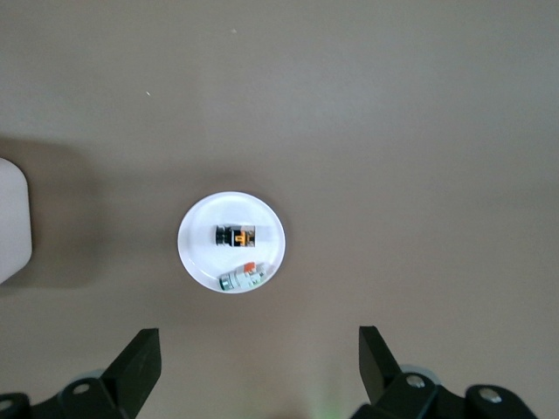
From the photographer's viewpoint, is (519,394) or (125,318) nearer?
(125,318)

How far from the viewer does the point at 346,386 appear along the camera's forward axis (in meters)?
0.687

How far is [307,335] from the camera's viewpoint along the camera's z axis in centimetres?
65.5

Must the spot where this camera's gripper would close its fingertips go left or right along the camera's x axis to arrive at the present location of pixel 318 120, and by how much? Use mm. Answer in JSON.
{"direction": "right", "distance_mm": 72}

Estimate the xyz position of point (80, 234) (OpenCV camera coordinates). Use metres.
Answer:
(-0.348, 0.041, 0.582)

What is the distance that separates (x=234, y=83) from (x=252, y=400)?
0.606 meters

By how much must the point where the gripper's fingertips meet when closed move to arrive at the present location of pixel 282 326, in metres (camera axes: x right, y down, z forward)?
(0.013, 0.161, 0.483)

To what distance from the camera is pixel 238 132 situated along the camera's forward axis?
0.560 metres

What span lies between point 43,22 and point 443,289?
0.814 metres

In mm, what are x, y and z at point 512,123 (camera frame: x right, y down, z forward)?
(403, -153, 585)

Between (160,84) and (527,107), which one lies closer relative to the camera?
(160,84)

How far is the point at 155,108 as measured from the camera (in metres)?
0.543

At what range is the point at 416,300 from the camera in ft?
2.141

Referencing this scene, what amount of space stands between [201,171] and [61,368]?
469mm

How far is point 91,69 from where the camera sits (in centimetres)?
52.4

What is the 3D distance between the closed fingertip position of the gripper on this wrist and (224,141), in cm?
44.3

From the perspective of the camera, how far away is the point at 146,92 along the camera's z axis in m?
0.536

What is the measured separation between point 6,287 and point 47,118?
31.2 centimetres

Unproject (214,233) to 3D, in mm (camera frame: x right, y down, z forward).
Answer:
(-118, 40, 593)

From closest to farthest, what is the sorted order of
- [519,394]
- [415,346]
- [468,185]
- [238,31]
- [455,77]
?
1. [238,31]
2. [455,77]
3. [468,185]
4. [415,346]
5. [519,394]

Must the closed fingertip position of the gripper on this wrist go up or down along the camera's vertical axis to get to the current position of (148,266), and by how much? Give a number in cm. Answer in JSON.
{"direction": "down", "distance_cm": 4.0}

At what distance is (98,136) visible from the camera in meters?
0.547

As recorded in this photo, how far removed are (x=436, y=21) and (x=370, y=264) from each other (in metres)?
0.423

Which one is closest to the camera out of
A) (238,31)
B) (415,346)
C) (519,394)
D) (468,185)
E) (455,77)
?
(238,31)

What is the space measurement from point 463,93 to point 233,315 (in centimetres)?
56.5

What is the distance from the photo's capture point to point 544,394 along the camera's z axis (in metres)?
0.723

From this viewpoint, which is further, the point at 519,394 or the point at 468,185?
the point at 519,394
